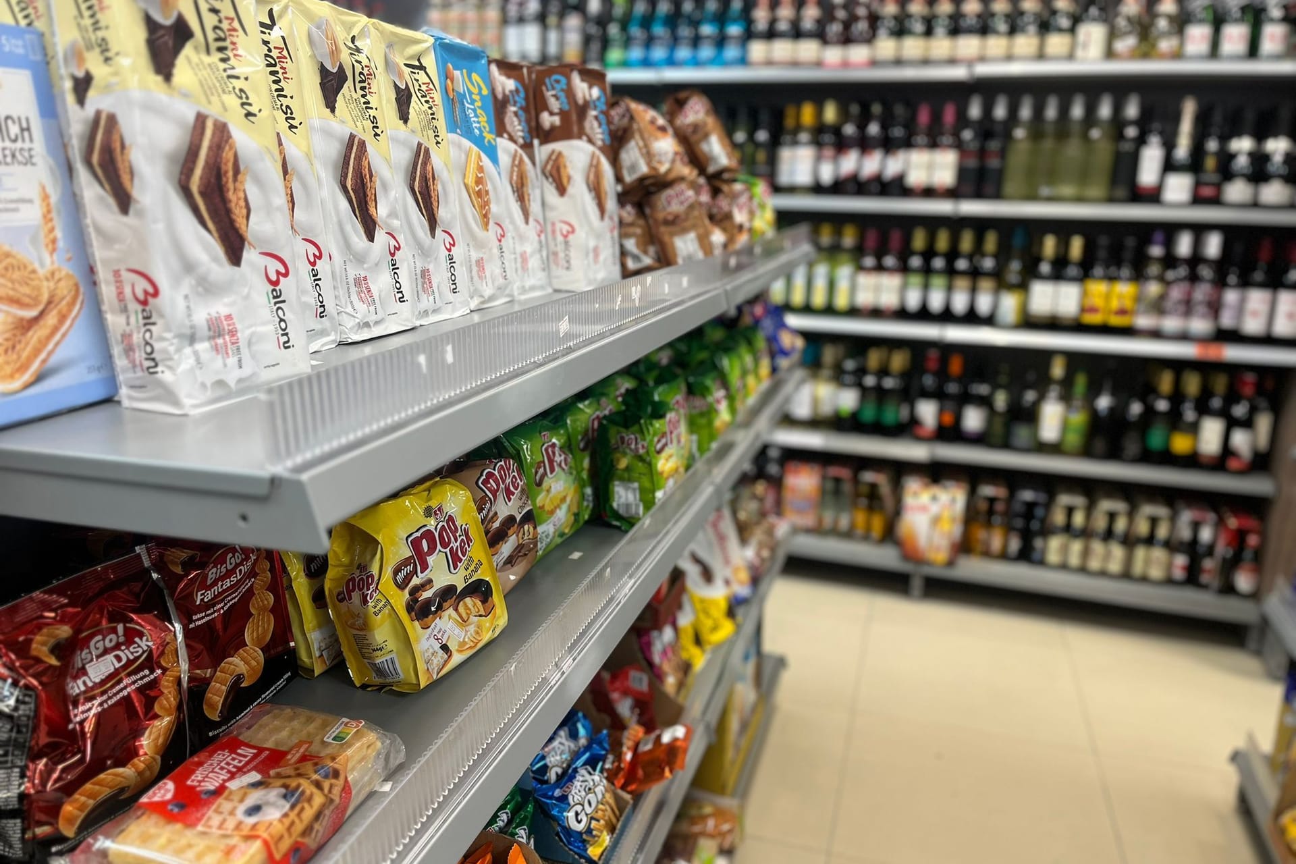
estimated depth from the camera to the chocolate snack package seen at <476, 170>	95.9 cm
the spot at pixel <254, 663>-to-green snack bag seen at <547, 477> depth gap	24.2 cm
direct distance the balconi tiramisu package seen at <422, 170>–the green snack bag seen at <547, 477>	33.3 cm
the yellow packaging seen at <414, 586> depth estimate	83.2 cm
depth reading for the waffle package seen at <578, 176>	111.1 cm
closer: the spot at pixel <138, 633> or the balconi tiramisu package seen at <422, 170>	the spot at pixel <138, 633>
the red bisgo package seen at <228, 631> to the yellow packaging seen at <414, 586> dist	13.8 cm
